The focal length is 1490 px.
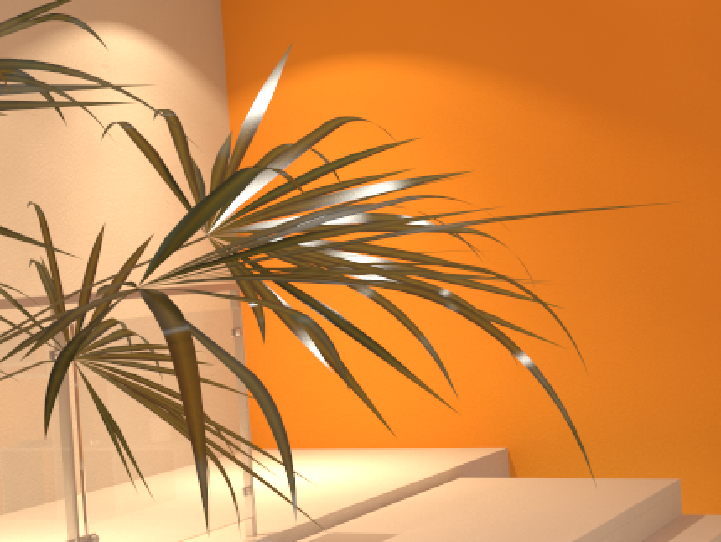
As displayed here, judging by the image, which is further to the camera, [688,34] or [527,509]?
[688,34]

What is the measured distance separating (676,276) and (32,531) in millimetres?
3698

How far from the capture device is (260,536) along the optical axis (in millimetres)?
5241

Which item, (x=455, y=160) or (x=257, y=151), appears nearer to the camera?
(x=455, y=160)

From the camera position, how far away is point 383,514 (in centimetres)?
585

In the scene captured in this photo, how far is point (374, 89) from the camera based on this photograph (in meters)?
7.56

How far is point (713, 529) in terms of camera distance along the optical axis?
5886mm

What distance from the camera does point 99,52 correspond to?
6.96m

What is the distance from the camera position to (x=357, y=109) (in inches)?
300

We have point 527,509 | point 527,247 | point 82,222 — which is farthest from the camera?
point 527,247

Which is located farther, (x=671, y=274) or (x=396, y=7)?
(x=396, y=7)

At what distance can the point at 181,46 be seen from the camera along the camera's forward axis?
7.59 metres

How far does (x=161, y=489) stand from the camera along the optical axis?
15.5ft

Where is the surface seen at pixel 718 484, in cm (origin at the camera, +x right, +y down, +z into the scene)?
(164, 97, 684)

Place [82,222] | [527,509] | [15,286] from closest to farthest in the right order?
1. [527,509]
2. [15,286]
3. [82,222]

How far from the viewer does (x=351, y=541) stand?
5.30 metres

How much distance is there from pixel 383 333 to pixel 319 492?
1.54 metres

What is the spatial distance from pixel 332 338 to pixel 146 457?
311cm

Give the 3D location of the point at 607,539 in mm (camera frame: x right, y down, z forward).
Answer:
(889, 965, 5365)

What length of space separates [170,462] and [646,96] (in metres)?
3.23

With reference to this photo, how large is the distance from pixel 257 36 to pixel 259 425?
2.07 m

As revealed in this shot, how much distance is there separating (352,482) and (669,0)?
8.64 feet

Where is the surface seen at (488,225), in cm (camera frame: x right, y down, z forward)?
(63, -22, 731)
